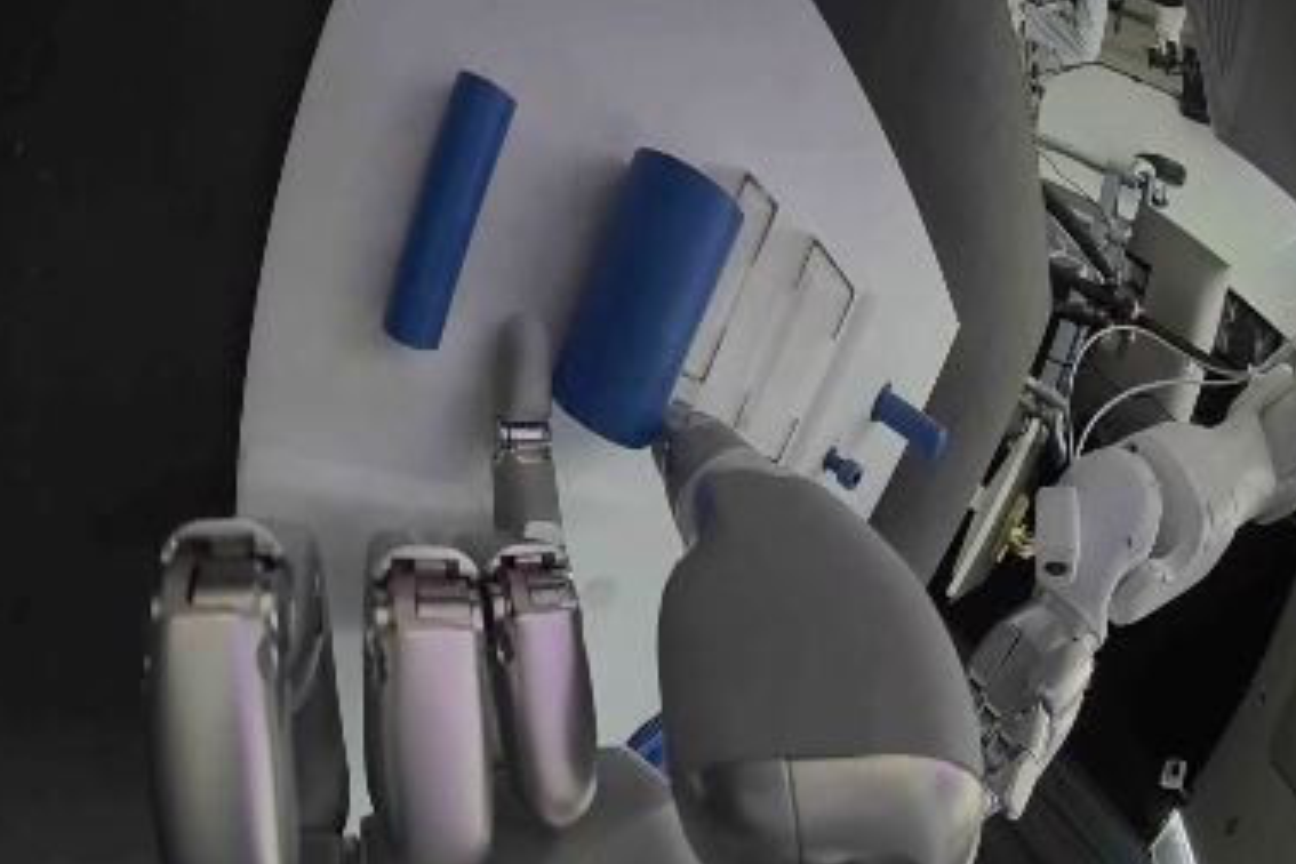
<question>How wide does the hand have to open to take the cylinder?
A: 0.016 metres
B: 0.031 metres</question>
<answer>B</answer>
<question>Find the distance between the rod and the cylinder.
A: 0.051 metres
B: 0.024 metres
C: 0.011 metres</question>
<answer>A</answer>
